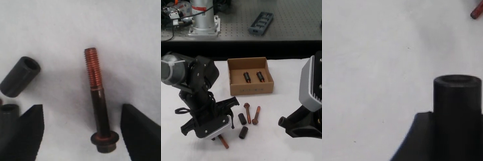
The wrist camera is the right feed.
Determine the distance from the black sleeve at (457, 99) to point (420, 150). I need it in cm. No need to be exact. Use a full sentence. The straight-line distance between the black sleeve at (457, 99) and point (420, 150) is 2 cm.
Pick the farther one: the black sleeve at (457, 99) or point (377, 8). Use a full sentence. Comparing point (377, 8) and the black sleeve at (457, 99), the more distant object is point (377, 8).
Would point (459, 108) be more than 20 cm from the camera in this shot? no
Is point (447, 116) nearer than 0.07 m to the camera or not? no
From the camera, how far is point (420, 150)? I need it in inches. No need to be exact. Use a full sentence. Point (420, 150) is at a depth of 4 in.
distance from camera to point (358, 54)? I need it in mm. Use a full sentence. The range from the camera to point (358, 54) is 360 mm.
